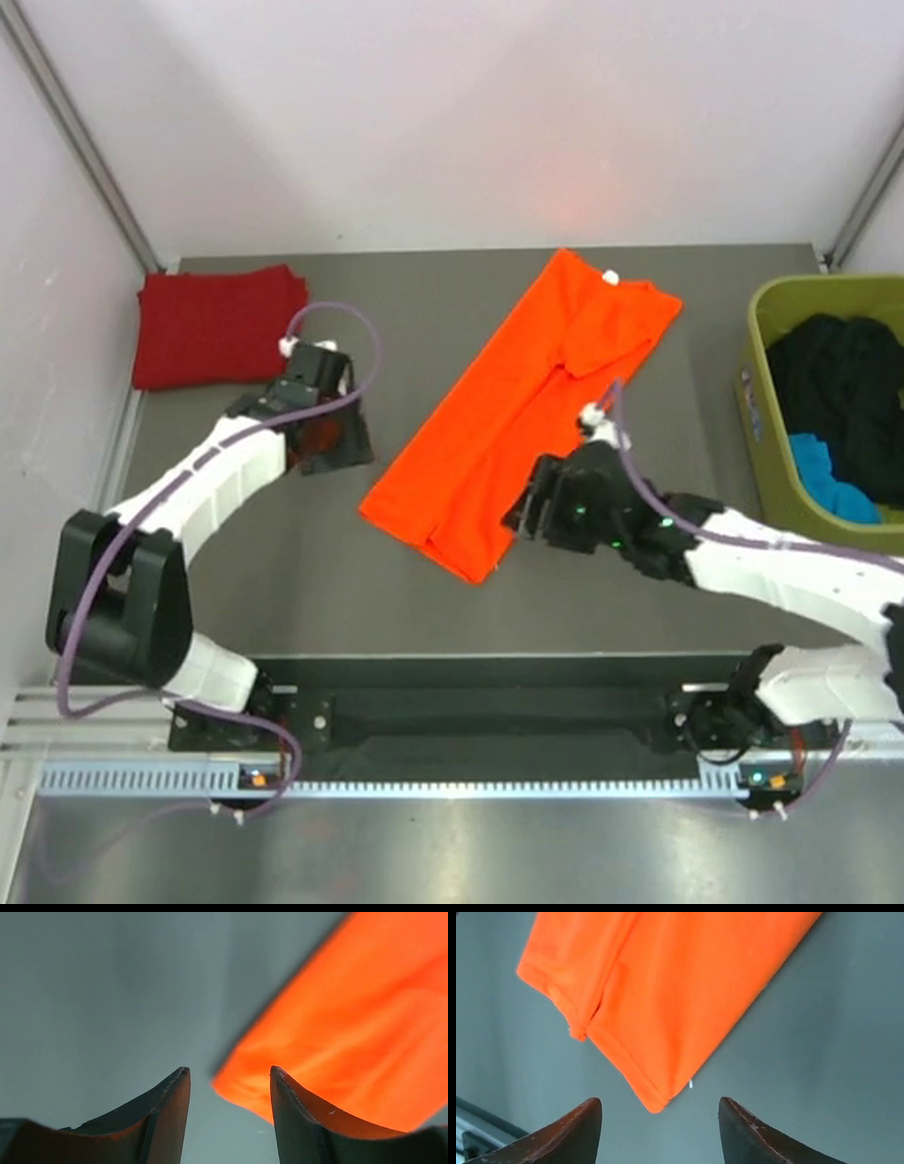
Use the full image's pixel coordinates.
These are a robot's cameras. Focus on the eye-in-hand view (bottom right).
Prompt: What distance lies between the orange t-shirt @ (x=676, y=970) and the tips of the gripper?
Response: 10.8 cm.

